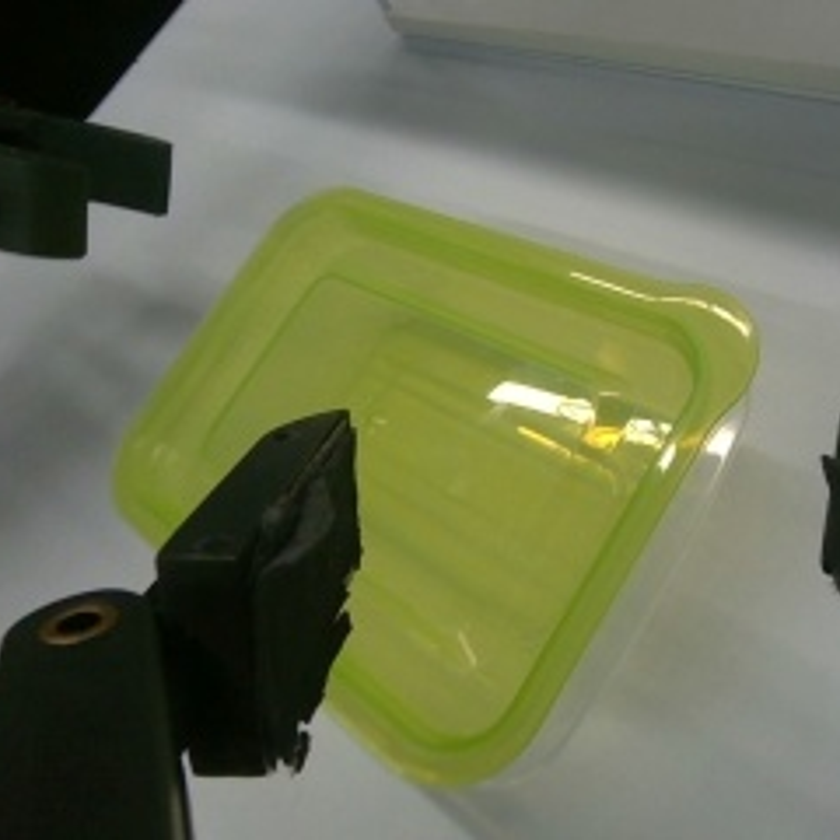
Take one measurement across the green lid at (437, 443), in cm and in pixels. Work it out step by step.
True size: about 15.0 cm
Opposite edges: (224, 291), (649, 595)
Apparent size = sqrt((649 - 224)^2 + (595 - 291)^2) = 523 px
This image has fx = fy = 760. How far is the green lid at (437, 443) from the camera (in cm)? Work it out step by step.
Depth = focal length * true size / apparent size = 760 * 15.0 / 523 = 21.8 cm
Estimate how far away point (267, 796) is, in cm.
20.4
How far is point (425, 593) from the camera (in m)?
0.210
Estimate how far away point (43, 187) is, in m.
0.176
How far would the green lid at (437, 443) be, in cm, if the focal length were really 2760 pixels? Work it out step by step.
Depth = focal length * true size / apparent size = 2760 * 15.0 / 523 = 79.2 cm
